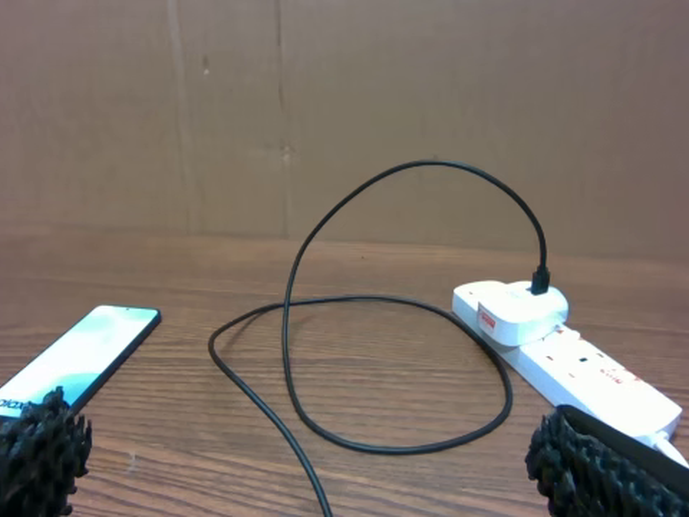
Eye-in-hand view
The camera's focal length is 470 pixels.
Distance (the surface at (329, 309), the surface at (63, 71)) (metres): 0.492
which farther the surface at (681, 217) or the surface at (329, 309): surface at (681, 217)
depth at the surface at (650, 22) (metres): 0.497
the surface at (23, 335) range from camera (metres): 0.439
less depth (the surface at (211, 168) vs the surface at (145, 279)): surface at (145, 279)
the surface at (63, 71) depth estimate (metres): 0.607
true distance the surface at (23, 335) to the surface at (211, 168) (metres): 0.308
